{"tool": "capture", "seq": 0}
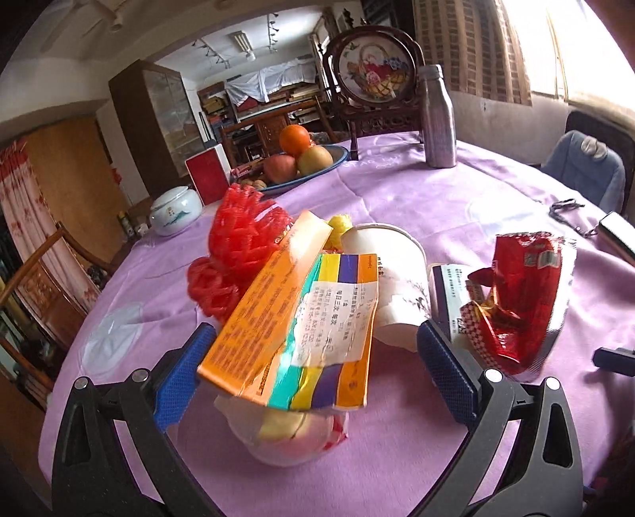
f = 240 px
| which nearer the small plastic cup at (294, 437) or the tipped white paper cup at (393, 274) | the small plastic cup |
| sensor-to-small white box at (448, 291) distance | 17.7 cm |
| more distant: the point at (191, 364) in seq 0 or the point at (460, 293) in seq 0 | the point at (460, 293) in seq 0 |
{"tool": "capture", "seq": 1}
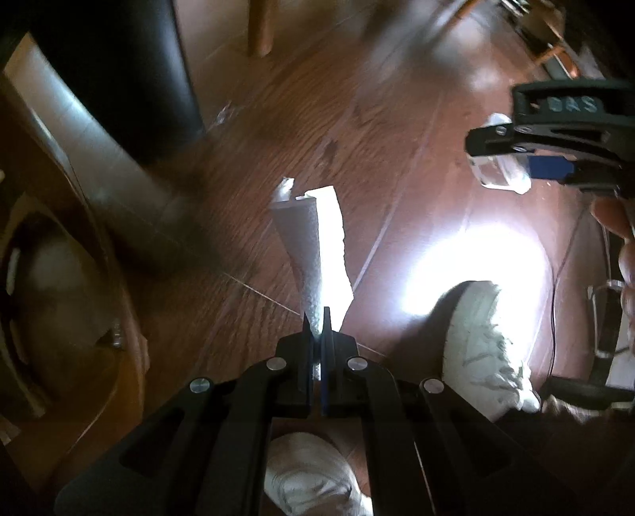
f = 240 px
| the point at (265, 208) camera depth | 24.3 cm |
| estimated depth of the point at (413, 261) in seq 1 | 27.4 cm |
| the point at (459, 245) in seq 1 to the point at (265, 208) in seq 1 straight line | 25.2 cm |
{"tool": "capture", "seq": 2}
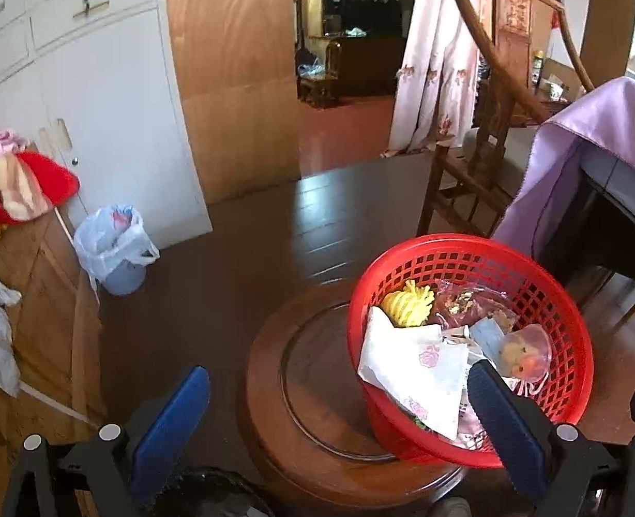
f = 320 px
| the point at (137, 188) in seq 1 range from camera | 20.5 cm |
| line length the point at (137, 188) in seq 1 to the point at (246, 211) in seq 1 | 13.1 cm |
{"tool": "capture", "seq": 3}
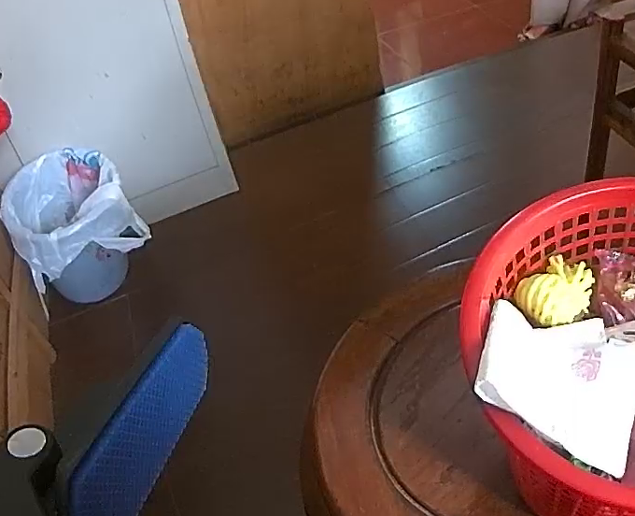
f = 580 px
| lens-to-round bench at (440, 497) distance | 39.2 cm |
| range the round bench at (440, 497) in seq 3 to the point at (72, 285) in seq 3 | 89.3 cm |
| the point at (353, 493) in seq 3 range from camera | 41.1 cm |
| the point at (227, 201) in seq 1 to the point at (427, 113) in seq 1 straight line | 31.6 cm |
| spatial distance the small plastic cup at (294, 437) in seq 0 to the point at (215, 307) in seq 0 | 8.2 cm |
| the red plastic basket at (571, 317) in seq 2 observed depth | 21.0 cm |
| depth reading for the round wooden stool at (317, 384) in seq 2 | 36.9 cm |
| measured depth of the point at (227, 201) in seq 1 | 23.3 cm |
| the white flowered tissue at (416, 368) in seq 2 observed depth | 20.7 cm |
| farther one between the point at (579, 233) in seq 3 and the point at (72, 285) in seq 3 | the point at (72, 285) in seq 3 |
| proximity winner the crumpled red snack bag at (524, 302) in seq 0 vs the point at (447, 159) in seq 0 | the crumpled red snack bag at (524, 302) in seq 0 |
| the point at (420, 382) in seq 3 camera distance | 46.1 cm |
